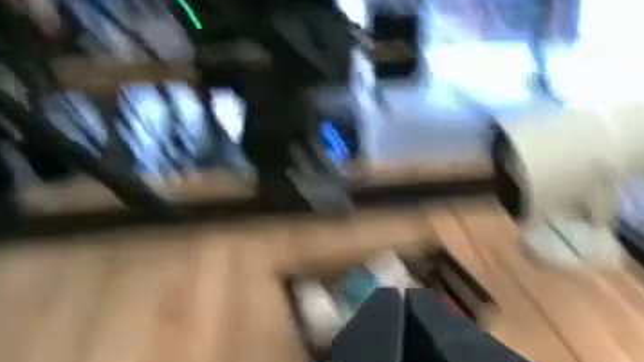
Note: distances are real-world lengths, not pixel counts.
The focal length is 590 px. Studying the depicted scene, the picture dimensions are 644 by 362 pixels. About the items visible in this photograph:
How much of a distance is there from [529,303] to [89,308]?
0.417 meters

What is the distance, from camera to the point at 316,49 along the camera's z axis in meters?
0.444

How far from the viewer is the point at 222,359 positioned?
0.486m

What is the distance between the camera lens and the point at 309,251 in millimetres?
651

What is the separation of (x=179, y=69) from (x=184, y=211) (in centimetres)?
101.4

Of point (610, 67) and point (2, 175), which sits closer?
point (2, 175)

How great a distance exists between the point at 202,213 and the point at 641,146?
48.1cm

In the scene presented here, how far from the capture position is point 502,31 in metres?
4.262

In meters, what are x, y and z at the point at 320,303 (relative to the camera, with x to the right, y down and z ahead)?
(-0.001, 0.102, 0.484)

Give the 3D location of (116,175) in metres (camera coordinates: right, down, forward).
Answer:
(-0.231, -0.005, 0.680)

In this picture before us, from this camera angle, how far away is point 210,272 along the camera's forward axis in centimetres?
61.7

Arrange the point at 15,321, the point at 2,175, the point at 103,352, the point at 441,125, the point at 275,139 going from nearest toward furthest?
the point at 103,352
the point at 15,321
the point at 275,139
the point at 2,175
the point at 441,125

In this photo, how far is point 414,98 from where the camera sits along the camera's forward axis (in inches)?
151.56

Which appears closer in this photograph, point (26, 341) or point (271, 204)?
point (26, 341)

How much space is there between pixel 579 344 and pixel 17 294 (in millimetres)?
536

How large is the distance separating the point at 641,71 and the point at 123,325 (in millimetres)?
4076

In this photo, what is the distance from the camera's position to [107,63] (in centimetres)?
171.1

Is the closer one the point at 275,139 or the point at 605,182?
the point at 605,182

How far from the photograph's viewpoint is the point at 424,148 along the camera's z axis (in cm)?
319.6

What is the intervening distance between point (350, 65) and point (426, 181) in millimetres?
321

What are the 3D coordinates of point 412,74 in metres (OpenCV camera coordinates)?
(0.077, -0.090, 0.503)

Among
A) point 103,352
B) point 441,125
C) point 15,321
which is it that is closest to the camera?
point 103,352

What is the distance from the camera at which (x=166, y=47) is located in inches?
70.26
